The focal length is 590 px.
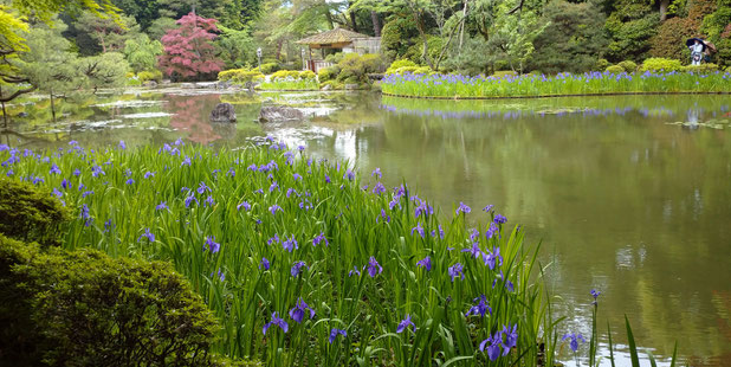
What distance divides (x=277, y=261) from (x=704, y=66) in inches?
613

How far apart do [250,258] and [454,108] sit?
10.1 metres

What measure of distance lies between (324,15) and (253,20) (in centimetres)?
996

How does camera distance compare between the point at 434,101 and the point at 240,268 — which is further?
the point at 434,101

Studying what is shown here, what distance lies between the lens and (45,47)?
39.4 ft

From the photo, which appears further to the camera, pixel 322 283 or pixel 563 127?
pixel 563 127

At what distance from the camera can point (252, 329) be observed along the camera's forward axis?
5.67 feet

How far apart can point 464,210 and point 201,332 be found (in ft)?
4.45

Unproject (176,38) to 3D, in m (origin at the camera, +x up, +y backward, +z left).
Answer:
(6.88, -28.38, 8.95)

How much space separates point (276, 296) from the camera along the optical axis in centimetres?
187

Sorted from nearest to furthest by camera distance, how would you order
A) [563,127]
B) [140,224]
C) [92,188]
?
1. [140,224]
2. [92,188]
3. [563,127]

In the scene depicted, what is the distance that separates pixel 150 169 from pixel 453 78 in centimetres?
1137

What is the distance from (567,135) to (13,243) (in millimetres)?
6856

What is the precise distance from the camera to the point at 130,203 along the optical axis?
320 cm

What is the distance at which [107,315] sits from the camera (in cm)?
133

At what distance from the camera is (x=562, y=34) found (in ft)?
55.5

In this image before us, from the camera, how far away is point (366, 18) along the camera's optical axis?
2720cm

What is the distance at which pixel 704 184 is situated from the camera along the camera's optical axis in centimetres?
469

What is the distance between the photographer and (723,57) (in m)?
15.5

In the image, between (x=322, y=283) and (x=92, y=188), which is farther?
(x=92, y=188)

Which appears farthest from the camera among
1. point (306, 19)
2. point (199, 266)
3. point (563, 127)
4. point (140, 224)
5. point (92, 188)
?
point (306, 19)

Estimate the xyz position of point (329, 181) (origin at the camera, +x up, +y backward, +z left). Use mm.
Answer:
(10, -3418, 207)

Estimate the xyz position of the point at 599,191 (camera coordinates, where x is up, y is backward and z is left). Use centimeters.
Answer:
(-6, -458, -182)
